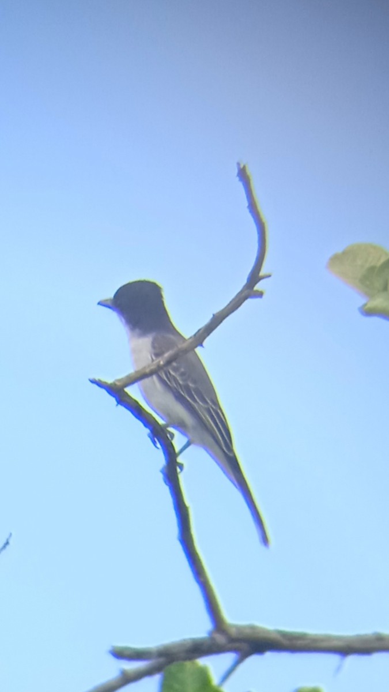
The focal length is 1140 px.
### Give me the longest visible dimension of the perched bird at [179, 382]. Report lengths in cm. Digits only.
21.0

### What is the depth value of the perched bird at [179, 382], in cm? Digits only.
81.0

